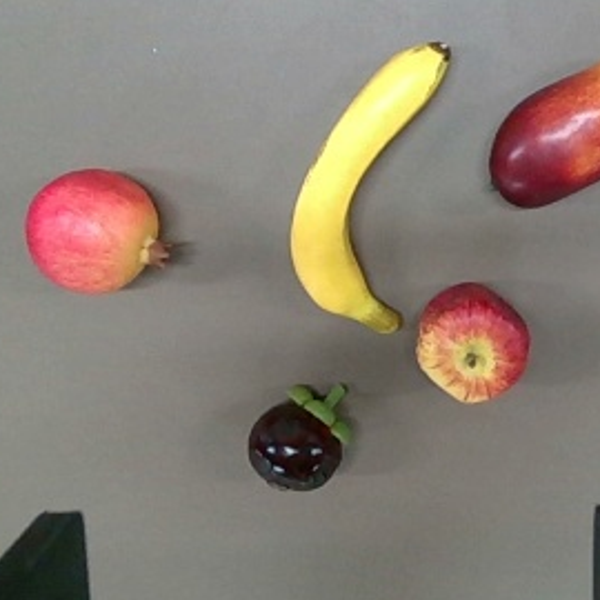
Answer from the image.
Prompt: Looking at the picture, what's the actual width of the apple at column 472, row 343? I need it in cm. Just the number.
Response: 7.0

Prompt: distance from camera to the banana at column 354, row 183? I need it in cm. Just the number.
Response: 53.9

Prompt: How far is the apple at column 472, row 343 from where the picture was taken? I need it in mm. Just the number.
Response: 519

